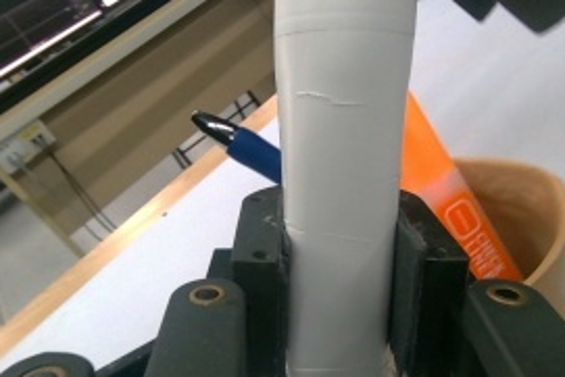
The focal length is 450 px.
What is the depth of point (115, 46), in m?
1.43
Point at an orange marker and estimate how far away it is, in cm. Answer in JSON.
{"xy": [432, 180], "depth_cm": 15.1}
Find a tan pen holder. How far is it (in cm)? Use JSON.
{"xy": [520, 192], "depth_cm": 15.1}
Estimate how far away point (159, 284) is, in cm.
34.5
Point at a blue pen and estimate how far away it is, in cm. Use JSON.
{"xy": [253, 151], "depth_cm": 15.2}
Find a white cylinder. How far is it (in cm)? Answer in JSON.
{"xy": [345, 7], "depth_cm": 7.5}
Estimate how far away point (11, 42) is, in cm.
162.4
